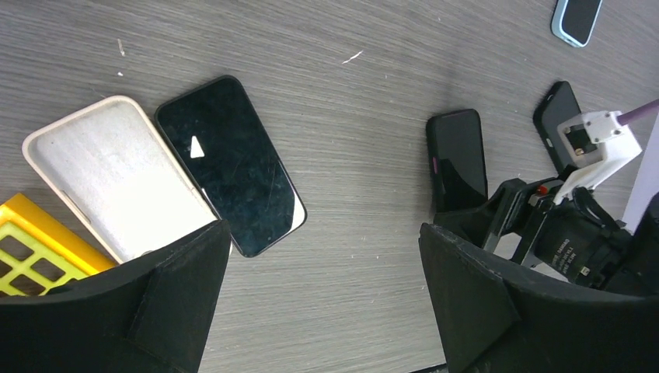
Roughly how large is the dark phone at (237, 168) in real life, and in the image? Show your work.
Actual size: about 14.6 cm
Endpoints: (191, 92), (280, 238)
Apparent size = sqrt((280 - 191)^2 + (238 - 92)^2) = 171 px
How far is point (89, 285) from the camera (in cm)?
7.7
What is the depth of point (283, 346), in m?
0.352
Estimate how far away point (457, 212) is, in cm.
35.3
